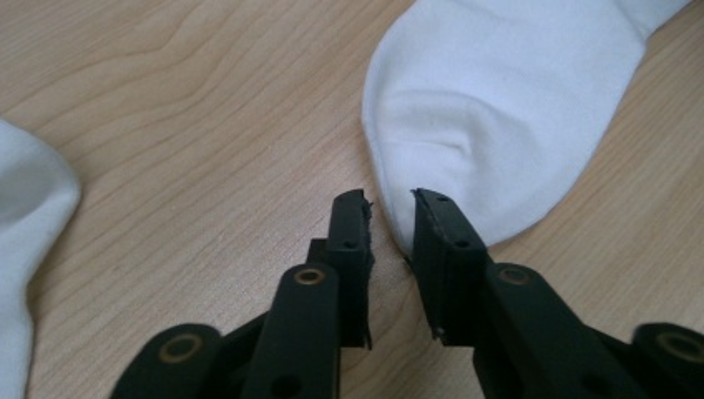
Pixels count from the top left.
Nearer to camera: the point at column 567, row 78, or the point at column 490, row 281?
the point at column 490, row 281
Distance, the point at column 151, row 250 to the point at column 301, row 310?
roughly 7.3 cm
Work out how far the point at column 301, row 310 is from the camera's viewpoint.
roughly 6.2 cm
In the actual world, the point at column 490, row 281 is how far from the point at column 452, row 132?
roughly 5.1 cm
